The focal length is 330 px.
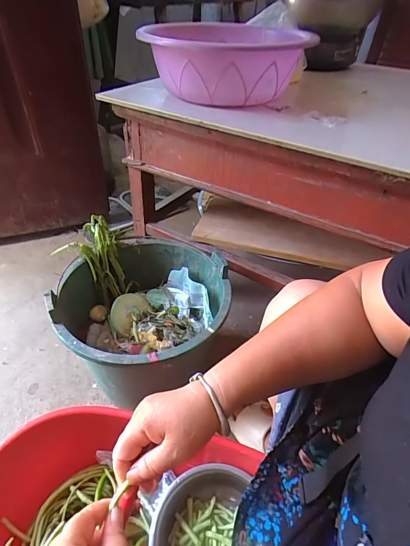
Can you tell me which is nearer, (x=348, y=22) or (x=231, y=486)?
(x=231, y=486)

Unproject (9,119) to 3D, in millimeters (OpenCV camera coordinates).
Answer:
(-611, -480, 1039)

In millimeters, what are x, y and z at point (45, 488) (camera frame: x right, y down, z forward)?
(-282, 380, 587)

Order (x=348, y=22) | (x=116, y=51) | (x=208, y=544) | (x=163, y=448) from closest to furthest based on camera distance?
(x=163, y=448) → (x=208, y=544) → (x=348, y=22) → (x=116, y=51)

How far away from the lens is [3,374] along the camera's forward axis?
0.863 m

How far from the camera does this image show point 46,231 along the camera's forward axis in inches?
52.34

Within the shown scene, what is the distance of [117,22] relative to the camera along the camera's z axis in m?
1.597

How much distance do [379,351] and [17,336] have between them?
93.9 cm

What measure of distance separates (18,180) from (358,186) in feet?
3.583

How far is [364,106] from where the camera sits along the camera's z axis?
2.529 ft

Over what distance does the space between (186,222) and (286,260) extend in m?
0.778

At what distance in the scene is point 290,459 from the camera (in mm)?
467

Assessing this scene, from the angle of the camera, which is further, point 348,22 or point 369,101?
point 348,22

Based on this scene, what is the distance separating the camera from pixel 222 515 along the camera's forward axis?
60.1cm

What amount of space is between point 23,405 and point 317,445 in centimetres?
69.5

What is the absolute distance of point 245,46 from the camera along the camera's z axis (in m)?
0.536

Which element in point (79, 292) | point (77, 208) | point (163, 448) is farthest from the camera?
point (77, 208)

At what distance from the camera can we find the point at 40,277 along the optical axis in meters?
1.151

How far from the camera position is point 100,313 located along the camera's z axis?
80.4 centimetres

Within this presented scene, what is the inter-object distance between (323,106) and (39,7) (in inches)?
31.43

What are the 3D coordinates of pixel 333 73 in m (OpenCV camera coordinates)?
(0.369, -0.576, 0.960)

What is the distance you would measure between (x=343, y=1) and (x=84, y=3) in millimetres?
757

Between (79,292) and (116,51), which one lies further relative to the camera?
(116,51)
